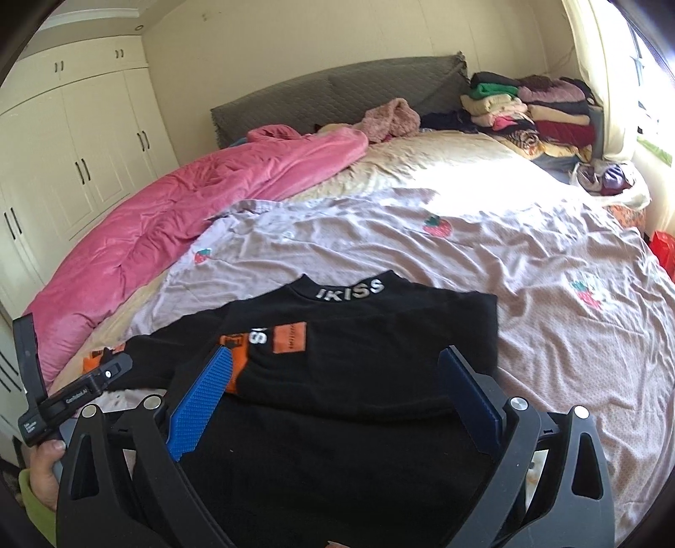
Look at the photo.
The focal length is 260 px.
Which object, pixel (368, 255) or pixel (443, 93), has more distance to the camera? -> Looks like pixel (443, 93).
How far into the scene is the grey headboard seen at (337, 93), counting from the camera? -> It's roughly 162.9 cm from the lens.
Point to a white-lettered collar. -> (349, 291)
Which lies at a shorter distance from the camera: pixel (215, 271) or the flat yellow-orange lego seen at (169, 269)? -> I can't spot any flat yellow-orange lego.
